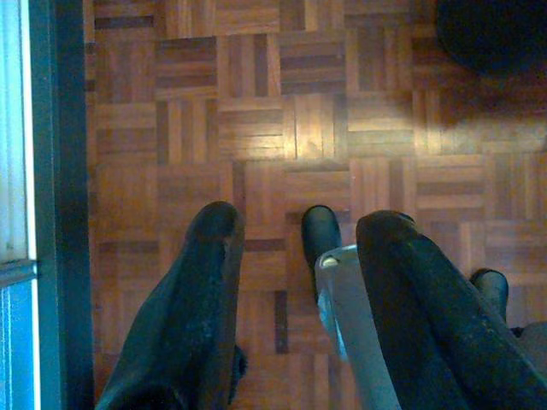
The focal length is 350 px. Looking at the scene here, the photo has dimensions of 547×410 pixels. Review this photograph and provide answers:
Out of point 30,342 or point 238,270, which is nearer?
point 238,270

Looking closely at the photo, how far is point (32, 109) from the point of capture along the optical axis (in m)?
0.62

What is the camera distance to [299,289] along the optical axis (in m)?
0.66

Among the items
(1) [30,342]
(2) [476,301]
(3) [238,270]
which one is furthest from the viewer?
(1) [30,342]

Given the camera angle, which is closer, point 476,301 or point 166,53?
point 476,301

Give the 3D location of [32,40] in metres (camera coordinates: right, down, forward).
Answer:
(-0.425, -0.288, 0.608)

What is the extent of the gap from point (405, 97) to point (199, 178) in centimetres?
42.1

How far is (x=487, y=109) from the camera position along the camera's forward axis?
64.3 cm

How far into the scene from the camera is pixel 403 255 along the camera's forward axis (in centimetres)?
7.4

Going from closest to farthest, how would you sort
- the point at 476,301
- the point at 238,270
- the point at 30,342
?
the point at 476,301 → the point at 238,270 → the point at 30,342

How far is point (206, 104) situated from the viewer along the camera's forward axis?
0.66 m

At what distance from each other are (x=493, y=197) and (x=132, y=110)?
0.70 metres

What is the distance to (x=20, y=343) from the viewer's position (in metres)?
0.58

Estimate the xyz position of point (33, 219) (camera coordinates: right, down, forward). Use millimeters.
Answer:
(-431, 28, 618)

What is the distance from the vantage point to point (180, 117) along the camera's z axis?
663 mm

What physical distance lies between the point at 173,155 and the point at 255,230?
0.696ft

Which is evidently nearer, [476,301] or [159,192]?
[476,301]

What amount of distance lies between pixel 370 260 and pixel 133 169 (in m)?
0.65

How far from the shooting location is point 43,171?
623 mm

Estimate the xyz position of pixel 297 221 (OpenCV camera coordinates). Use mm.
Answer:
(44, 34, 655)

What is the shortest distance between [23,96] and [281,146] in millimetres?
465

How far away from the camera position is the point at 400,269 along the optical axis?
2.87 inches

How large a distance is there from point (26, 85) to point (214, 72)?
0.33 metres
